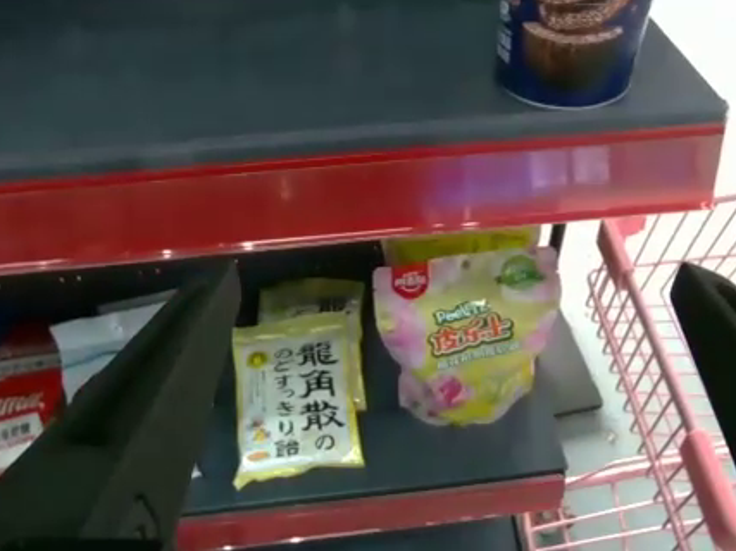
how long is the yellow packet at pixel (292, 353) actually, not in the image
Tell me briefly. Best guess, 17.3 centimeters.
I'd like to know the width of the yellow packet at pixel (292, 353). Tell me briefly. The yellow packet at pixel (292, 353): about 12.1 centimeters.
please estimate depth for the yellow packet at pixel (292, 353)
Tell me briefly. Depth: 64.4 centimeters.
